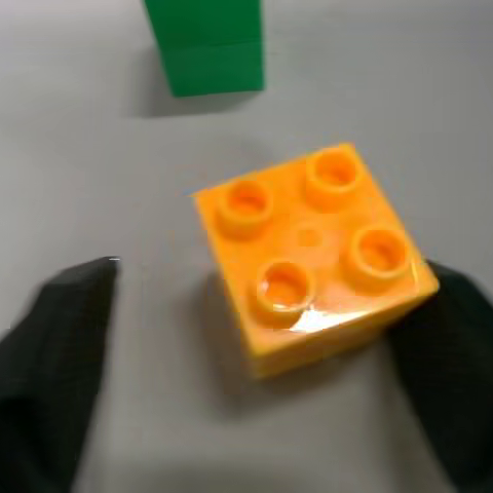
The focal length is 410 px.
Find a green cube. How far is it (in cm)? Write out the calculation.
Pixel: (209, 38)
Edges: (159, 48), (262, 43)
Apparent span = sqrt((262 - 159)^2 + (48 - 43)^2) = 103 px
Actual span ≈ 2.9 cm
Distance = focal length * actual span / apparent span = 410 * 2.9 / 103 = 11.5 cm
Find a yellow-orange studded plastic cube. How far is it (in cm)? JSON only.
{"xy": [323, 267], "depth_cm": 7.8}
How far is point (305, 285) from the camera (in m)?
0.07
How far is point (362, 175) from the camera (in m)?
0.08
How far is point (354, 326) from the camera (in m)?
0.08
